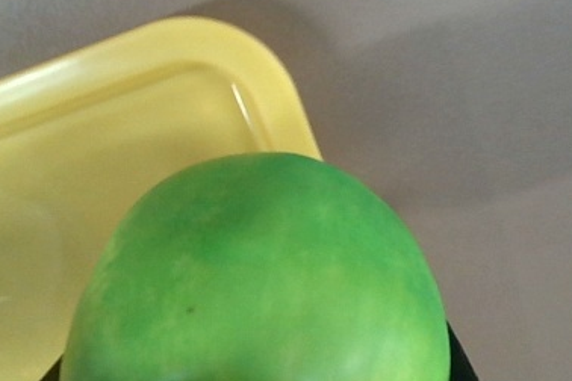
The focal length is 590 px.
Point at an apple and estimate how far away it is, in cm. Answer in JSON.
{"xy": [258, 342], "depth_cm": 9.6}
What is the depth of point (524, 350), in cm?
27.4
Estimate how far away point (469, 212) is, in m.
0.248
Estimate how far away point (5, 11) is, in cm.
21.7
